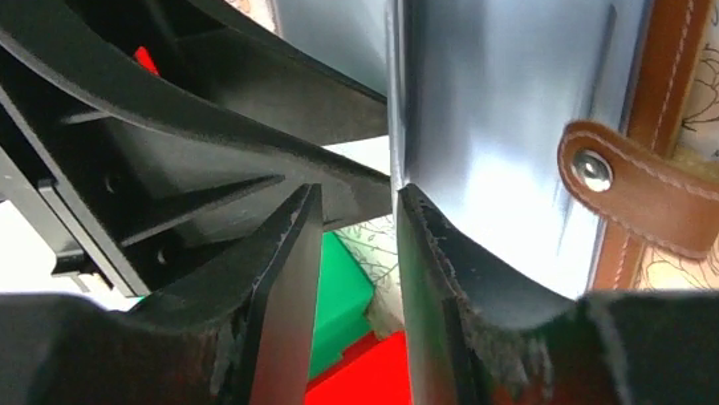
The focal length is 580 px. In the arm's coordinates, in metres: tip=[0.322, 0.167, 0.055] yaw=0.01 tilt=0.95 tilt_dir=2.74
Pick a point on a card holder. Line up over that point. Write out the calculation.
Card holder: pixel (662, 203)
Where the gripper would land: (479, 136)
Gap right in the picture ≈ 0.056 m
Gap up in the picture ≈ 0.012 m (as if seen from straight overhead; perspective puts the point's pixel below the landing spot)
Picture right, in the arm's axes = (cos(yaw), sin(yaw)) = (cos(0.01), sin(0.01)) = (1.000, 0.010)
Picture up, in the arm's axes = (-sin(yaw), cos(yaw)) = (-0.010, 1.000)
Move = gap right × picture right + gap up × picture up = 0.056 × (1.000, 0.010) + 0.012 × (-0.010, 1.000) = (0.056, 0.013) m
Target = tip + move = (0.322, 0.167) + (0.056, 0.013) = (0.378, 0.180) m
Distance to move = √(0.056² + 0.013²) = 0.057 m
Lined up before moving (within 0.02 m)? 0.057 ≥ 0.02, so no
